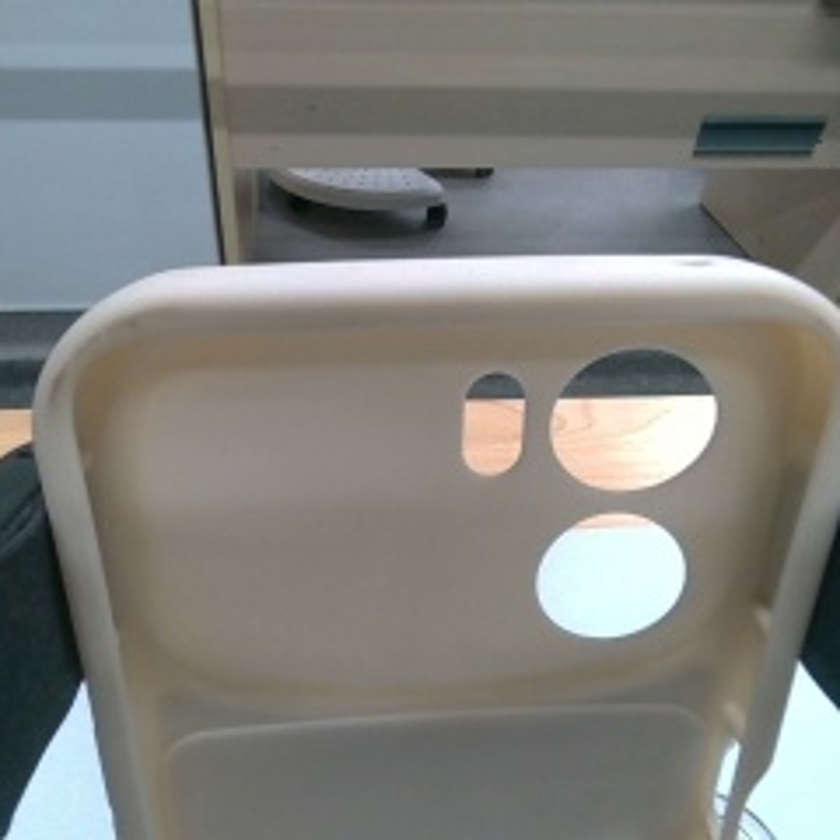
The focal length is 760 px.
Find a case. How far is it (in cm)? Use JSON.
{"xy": [351, 691], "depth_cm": 9.1}
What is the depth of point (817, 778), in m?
0.20
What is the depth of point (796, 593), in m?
0.09
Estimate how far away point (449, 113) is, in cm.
123.8
